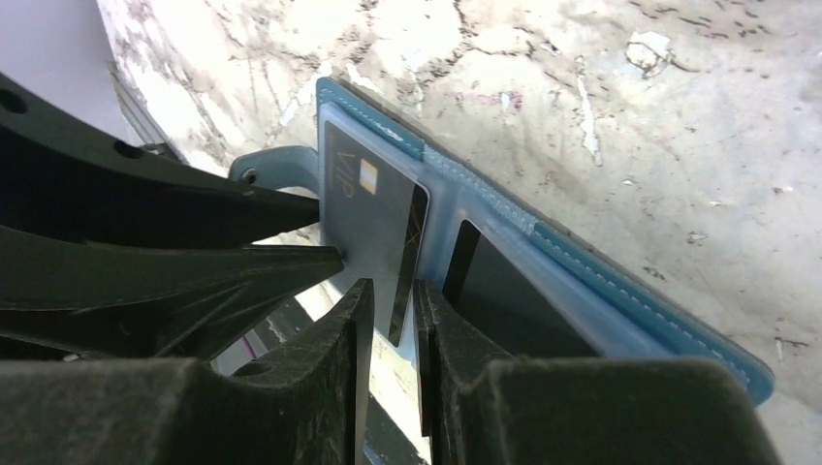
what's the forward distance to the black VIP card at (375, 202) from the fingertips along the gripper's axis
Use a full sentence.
Looking down the gripper's axis, the fingertips are behind the black VIP card at (375, 202) by 2.4 cm.
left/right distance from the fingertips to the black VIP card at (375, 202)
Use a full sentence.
The arm's lateral step to align the jaws with the black VIP card at (375, 202) is 0.7 cm left.
